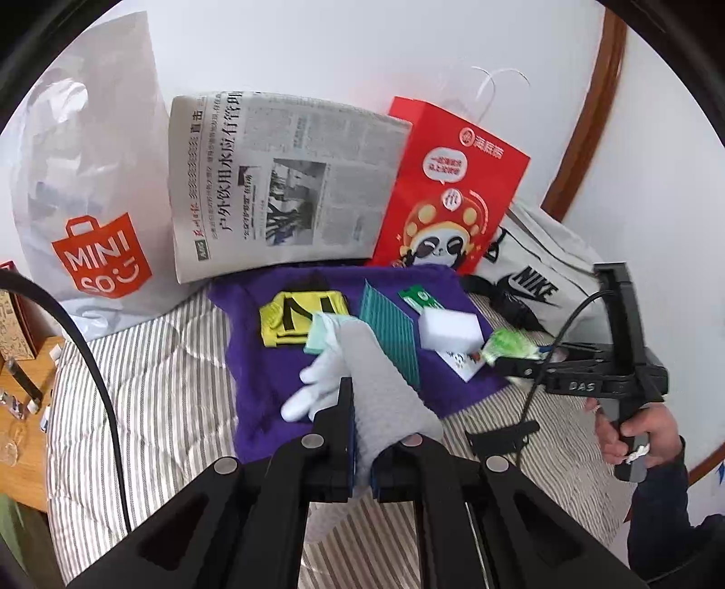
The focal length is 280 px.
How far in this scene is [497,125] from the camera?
0.390 m

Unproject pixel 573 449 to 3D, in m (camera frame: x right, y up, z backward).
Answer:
(0.322, -0.201, -0.285)

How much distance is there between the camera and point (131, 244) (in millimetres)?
173

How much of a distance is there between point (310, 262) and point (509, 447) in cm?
34.6

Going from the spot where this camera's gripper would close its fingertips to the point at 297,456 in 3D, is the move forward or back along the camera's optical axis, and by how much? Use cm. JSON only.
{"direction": "back", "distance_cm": 6.1}

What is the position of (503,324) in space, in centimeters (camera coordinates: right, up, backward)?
(26.4, -1.8, -45.5)

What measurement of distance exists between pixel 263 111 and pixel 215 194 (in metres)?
0.098

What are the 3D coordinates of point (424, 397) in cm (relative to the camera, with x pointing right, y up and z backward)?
(7.5, -9.3, -29.5)

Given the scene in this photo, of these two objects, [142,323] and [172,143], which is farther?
[142,323]

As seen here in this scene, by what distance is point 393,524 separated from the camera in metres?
0.191

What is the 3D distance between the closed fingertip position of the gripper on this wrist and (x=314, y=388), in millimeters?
121

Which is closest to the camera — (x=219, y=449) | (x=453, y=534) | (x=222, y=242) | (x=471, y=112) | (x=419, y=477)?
(x=453, y=534)

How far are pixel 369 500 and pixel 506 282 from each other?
0.435 m

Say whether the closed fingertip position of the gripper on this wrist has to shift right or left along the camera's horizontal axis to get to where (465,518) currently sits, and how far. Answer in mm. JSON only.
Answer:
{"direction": "right", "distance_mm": 23}

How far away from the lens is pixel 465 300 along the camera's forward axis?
409mm

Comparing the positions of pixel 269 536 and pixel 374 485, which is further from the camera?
pixel 374 485

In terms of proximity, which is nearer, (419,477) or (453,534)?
(453,534)

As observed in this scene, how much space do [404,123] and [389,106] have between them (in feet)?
0.270

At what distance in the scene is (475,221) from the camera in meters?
0.403

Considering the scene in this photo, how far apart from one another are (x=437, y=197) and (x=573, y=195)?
536mm

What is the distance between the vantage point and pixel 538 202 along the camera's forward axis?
23.83 inches

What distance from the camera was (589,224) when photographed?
53.0 cm

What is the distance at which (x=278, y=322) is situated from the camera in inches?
11.30

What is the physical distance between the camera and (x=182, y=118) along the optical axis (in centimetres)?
17.8

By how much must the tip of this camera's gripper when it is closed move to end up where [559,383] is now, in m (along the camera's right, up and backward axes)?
(0.158, -0.019, -0.040)

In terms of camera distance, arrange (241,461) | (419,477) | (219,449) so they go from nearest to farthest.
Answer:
1. (419,477)
2. (241,461)
3. (219,449)

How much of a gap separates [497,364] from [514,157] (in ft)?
1.089
